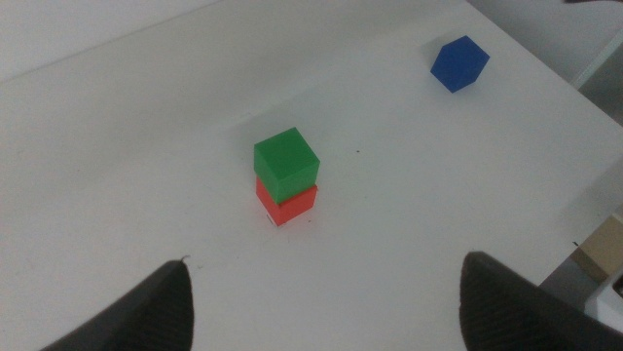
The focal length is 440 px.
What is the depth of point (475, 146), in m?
0.593
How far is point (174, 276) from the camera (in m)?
0.105
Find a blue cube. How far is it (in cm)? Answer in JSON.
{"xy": [461, 59], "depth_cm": 61.2}
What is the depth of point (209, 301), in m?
0.462
